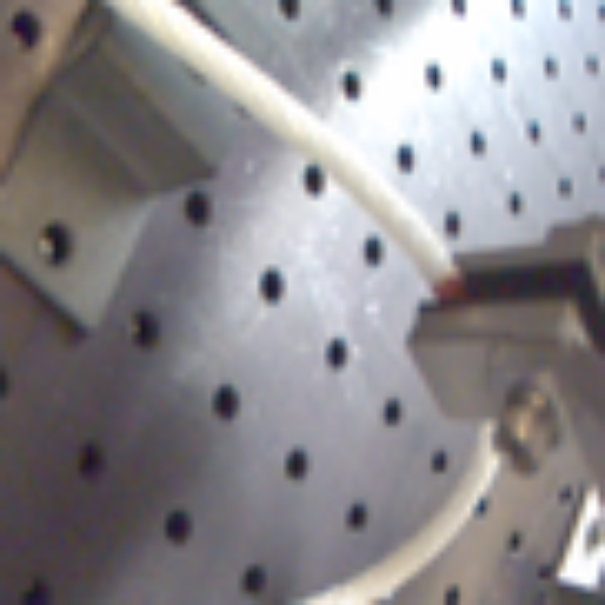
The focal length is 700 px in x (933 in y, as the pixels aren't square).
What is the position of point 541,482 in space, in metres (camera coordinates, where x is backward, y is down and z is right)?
(-0.240, 0.049, 0.087)

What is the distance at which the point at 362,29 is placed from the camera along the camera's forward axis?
188 millimetres

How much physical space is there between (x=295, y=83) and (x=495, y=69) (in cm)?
9.0

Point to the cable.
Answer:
(289, 122)

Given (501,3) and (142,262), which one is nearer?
(142,262)

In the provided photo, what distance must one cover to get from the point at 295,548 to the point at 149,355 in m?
0.055

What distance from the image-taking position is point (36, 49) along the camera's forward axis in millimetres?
134

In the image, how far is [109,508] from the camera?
14.4cm

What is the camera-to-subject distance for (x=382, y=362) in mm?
192

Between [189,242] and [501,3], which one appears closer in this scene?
[189,242]

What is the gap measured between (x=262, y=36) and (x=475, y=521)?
5.48 inches

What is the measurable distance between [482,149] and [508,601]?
0.117 meters

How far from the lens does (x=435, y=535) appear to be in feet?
0.511

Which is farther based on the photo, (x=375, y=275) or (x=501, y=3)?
(x=501, y=3)

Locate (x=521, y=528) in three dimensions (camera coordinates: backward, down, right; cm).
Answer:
(-23.4, 6.0, 7.7)

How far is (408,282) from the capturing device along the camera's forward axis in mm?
198

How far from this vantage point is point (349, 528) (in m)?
0.185

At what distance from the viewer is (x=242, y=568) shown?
164 mm
